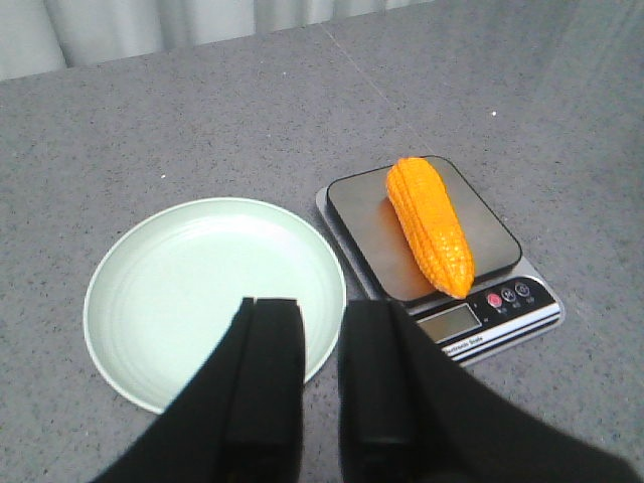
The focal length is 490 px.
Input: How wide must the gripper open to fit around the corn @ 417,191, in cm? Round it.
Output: That'd be about 4 cm.
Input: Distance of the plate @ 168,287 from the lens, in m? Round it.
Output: Looks like 0.41 m.
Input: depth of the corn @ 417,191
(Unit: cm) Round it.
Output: Its depth is about 41 cm.
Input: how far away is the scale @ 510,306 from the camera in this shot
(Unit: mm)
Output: Somewhere near 402 mm.
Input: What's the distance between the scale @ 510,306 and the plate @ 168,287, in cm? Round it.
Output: That's roughly 28 cm.
